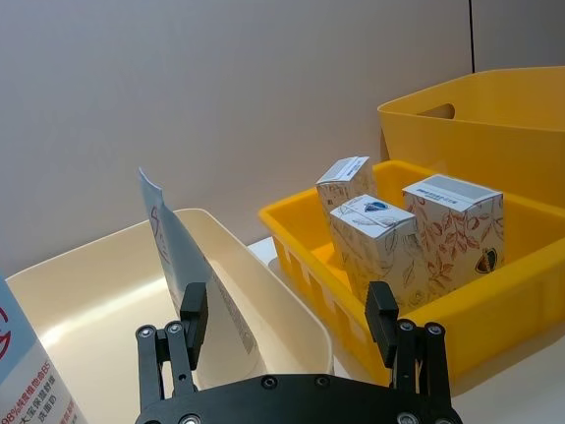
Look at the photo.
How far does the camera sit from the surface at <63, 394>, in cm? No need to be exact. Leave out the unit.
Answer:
22
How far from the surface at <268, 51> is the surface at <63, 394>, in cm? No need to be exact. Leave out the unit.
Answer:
39
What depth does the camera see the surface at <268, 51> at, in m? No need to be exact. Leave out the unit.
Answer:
0.46
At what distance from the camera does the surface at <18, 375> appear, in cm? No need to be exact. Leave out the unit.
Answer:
20
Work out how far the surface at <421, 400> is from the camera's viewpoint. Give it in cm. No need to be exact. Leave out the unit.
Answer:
12
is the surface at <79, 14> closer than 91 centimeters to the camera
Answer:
yes
